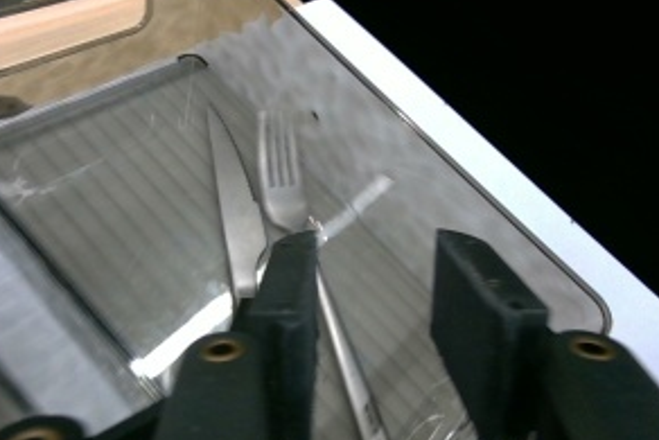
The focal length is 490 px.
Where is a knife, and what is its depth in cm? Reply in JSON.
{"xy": [235, 213], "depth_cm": 25.4}
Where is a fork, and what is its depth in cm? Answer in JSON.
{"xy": [283, 179], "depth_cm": 27.5}
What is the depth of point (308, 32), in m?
0.235
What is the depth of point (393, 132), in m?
0.232
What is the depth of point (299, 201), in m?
0.271
